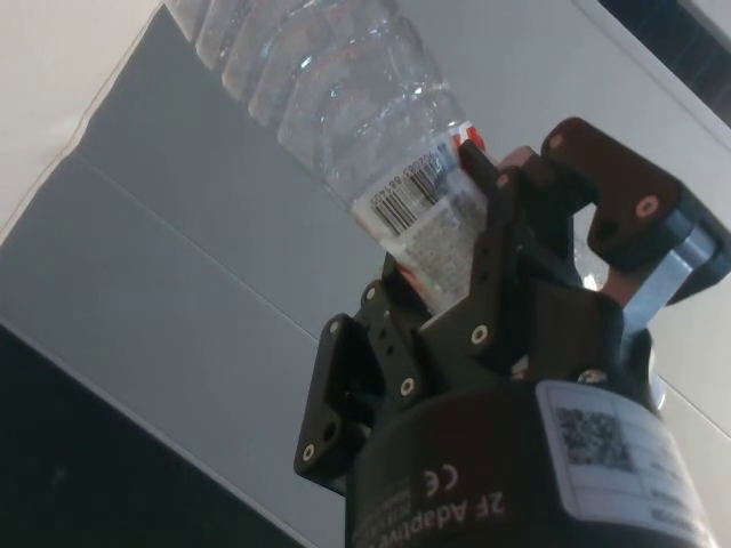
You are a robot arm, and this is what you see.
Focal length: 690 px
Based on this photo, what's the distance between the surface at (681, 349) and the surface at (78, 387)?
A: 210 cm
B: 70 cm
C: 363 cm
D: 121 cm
D
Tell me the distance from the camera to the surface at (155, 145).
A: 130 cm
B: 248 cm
A
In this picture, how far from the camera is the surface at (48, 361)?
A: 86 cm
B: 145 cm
B
